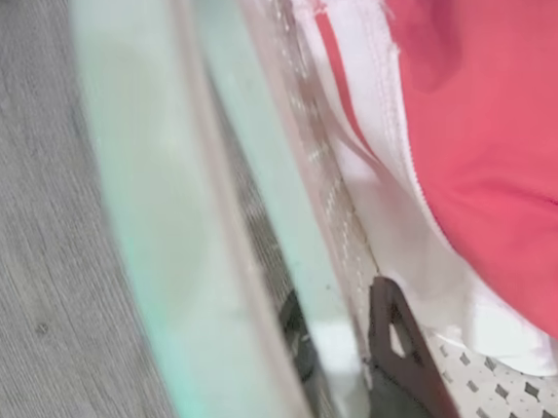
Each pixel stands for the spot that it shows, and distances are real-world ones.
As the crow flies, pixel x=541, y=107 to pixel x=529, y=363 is 84 millimetres.
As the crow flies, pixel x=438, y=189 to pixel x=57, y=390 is 384 millimetres.
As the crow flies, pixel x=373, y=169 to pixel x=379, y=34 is 36 millimetres.
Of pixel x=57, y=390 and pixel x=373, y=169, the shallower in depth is pixel x=373, y=169.
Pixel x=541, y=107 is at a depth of 128 millimetres.
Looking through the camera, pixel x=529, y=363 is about 154 millimetres away.
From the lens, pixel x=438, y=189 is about 130 millimetres away.
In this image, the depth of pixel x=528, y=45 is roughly 127 millimetres.
